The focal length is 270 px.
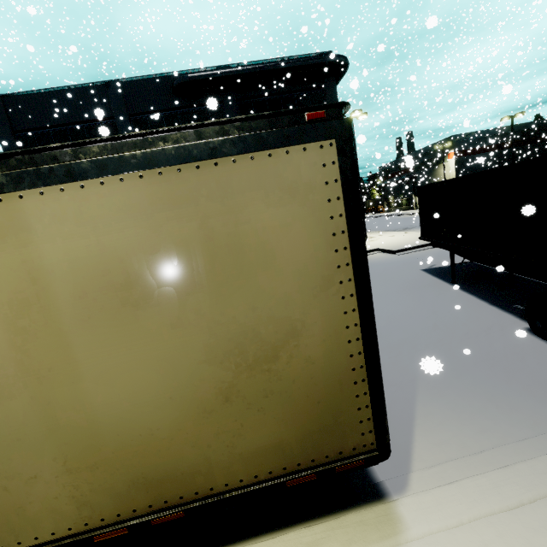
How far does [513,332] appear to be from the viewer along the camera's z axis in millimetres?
6066

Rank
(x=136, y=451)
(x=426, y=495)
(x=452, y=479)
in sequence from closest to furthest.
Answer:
(x=136, y=451)
(x=426, y=495)
(x=452, y=479)

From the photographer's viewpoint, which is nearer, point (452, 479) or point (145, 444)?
point (145, 444)

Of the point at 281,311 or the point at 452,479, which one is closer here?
the point at 281,311

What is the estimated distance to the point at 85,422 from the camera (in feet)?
6.43

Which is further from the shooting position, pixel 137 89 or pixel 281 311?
pixel 137 89

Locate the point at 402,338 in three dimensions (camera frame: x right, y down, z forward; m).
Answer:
(3.18, 1.59, 6.72)

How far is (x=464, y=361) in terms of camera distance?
537cm

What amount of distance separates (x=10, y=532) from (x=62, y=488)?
0.50 metres

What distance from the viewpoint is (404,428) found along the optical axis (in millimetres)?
4074

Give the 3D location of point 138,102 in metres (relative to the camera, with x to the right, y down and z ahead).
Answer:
(-9.93, -12.64, 20.17)

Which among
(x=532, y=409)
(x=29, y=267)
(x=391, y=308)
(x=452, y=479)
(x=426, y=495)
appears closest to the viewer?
(x=29, y=267)

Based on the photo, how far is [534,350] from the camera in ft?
17.3

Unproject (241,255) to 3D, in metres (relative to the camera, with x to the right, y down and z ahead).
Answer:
(-0.22, -0.12, 1.91)

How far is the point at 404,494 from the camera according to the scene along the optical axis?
10.2 feet

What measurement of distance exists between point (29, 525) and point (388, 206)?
7205 centimetres

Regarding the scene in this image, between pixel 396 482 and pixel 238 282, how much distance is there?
323 centimetres

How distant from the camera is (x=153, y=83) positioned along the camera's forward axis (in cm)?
2009

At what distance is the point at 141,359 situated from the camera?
1.94m

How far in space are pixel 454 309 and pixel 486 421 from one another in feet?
14.6

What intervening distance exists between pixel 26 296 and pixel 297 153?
2009 millimetres

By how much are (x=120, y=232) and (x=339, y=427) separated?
2222 mm

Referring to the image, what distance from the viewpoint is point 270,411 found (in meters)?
2.14
